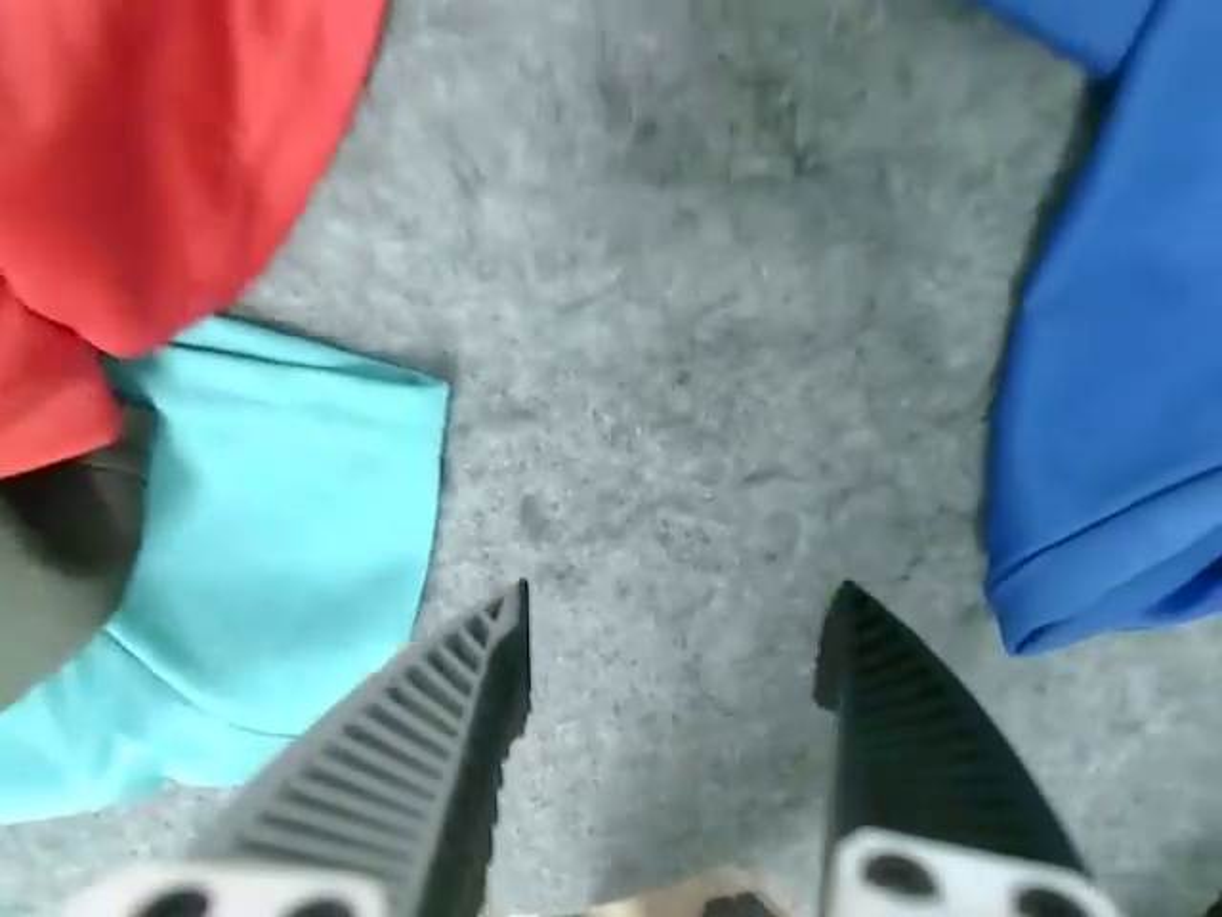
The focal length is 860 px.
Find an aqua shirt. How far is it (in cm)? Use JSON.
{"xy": [251, 575], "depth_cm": 21.5}
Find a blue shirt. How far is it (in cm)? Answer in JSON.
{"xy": [1108, 383], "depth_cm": 21.0}
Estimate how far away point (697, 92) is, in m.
0.193
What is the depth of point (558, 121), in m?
0.194
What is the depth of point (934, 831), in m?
0.080
